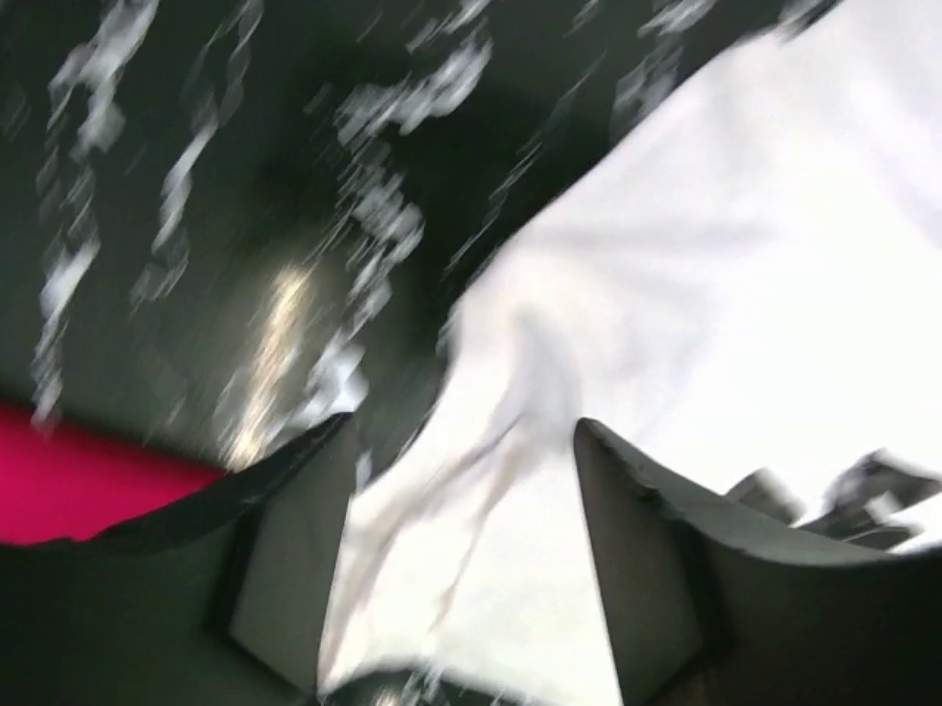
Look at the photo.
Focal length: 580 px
The white fabric at pixel (727, 297): which way does the magenta-pink cloth at pixel (74, 481) have to move to get there, right or left?
right
When the magenta-pink cloth at pixel (74, 481) is moved to the white fabric at pixel (727, 297), is the motion up or down in the image?
up
